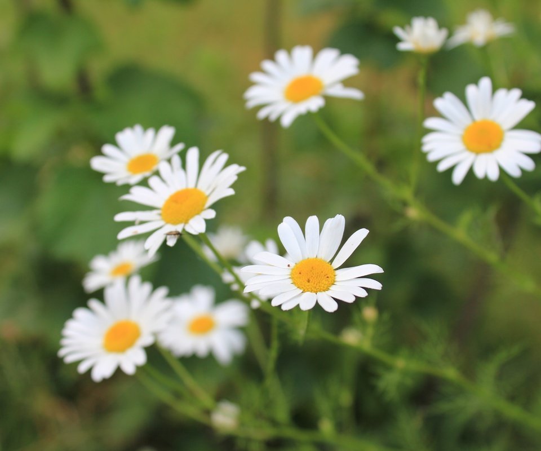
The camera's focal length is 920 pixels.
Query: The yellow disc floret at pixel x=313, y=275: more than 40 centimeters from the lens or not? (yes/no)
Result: No.
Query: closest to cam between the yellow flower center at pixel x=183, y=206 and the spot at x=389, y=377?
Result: yellow flower center at pixel x=183, y=206
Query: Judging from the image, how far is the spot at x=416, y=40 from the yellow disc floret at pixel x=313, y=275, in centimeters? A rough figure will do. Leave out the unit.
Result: 9
